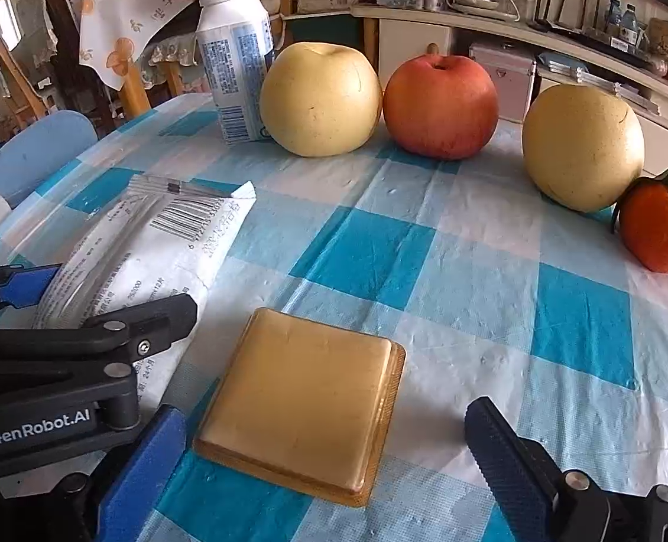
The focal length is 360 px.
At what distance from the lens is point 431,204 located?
0.635ft

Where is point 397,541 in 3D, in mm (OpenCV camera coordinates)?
(20, 81, 85)

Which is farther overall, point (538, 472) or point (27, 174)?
point (27, 174)

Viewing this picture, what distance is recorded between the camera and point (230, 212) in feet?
0.539

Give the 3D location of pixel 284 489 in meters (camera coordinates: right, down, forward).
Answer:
(-0.016, 0.069, 0.100)

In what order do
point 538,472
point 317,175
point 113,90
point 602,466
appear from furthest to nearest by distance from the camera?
point 113,90 → point 317,175 → point 602,466 → point 538,472

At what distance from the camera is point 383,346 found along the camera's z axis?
0.408 ft

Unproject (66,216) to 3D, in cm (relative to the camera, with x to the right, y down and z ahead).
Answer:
(-20.9, -4.9, 22.6)

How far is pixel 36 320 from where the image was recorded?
0.404 ft

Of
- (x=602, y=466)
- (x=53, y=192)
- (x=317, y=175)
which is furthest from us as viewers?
(x=53, y=192)

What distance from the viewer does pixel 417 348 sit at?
13.3cm

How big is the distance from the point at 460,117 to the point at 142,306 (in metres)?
0.193

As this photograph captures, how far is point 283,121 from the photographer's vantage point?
210 mm

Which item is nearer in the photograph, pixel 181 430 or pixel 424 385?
pixel 181 430

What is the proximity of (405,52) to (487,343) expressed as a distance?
1.220 m

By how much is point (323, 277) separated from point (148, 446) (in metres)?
0.104

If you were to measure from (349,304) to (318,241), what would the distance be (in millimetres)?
42

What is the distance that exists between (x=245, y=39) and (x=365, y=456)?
9.72 inches

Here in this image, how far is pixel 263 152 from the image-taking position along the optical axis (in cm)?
25.0

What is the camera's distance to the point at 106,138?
0.315 metres

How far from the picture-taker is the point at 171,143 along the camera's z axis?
0.285m
